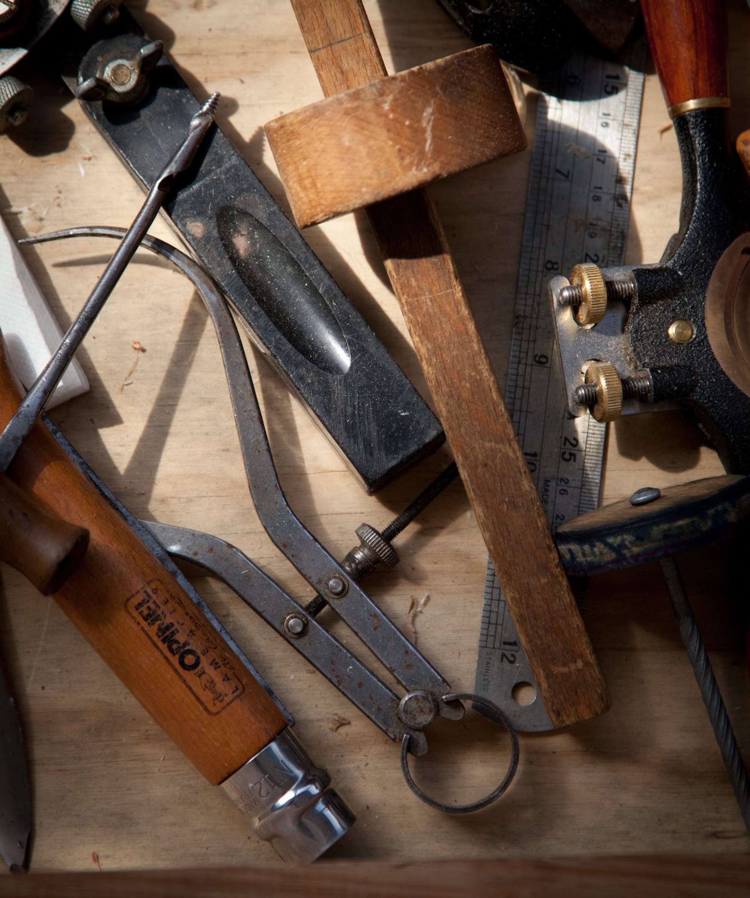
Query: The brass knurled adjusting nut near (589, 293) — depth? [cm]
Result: 23.5 cm
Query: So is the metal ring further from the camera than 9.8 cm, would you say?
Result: Yep
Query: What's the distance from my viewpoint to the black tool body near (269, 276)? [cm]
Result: 24.5 cm
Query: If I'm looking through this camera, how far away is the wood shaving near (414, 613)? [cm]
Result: 25.1 cm
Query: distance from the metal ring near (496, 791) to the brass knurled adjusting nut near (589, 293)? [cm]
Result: 12.2 cm
